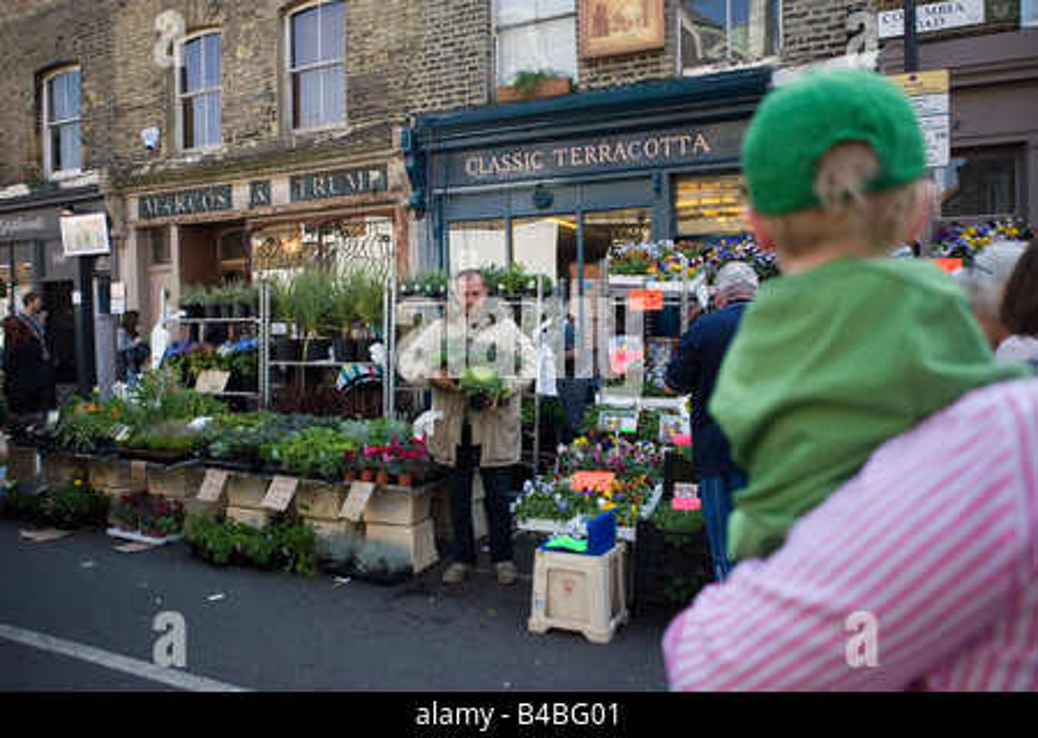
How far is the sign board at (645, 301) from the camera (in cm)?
699.6
